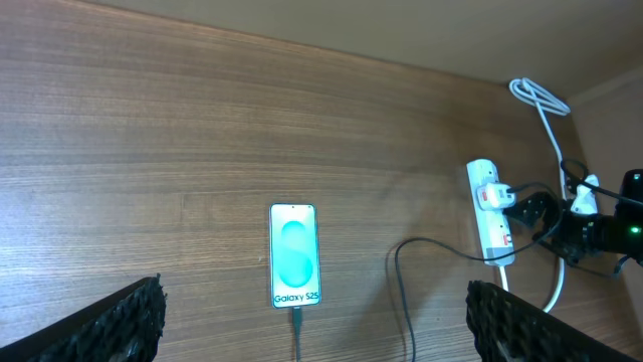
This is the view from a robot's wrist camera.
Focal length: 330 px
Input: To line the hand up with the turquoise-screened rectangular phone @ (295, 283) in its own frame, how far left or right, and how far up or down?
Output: It's 3.8 cm to the left and 26.0 cm down.
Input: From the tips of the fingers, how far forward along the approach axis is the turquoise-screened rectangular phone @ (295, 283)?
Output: Approx. 28.1 cm.
